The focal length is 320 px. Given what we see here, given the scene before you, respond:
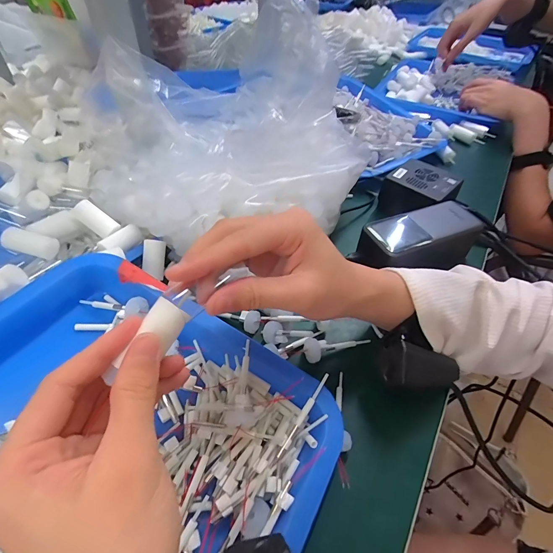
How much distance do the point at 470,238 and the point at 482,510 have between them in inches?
25.27

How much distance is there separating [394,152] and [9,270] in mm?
510

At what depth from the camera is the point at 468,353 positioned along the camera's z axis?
25.7 cm

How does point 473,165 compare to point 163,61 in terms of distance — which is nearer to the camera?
point 473,165

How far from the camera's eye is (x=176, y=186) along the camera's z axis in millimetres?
316

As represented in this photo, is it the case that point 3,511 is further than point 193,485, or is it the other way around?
point 193,485

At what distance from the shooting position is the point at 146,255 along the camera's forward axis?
32.3cm

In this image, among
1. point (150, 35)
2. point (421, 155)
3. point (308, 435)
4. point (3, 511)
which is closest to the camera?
point (3, 511)

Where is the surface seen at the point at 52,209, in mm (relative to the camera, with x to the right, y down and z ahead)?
(-236, -71, 341)

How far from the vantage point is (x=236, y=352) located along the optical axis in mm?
251

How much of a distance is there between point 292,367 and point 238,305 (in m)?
0.090

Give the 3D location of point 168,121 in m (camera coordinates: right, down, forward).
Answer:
(-0.114, -0.164, 0.342)

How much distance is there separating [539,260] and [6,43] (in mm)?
1150

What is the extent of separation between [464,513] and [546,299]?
2.188ft

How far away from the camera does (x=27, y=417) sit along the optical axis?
12.8 cm

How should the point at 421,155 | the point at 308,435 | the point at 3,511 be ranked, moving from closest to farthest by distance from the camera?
the point at 3,511, the point at 308,435, the point at 421,155

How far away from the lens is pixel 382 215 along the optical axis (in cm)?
42.5

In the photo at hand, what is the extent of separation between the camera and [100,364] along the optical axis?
5.91 inches

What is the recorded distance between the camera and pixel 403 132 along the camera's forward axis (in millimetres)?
533

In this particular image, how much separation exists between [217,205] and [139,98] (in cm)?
15.9

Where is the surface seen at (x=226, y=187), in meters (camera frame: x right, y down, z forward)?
(-0.047, -0.084, 0.307)

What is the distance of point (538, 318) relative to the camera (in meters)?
0.262

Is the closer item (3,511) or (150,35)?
(3,511)
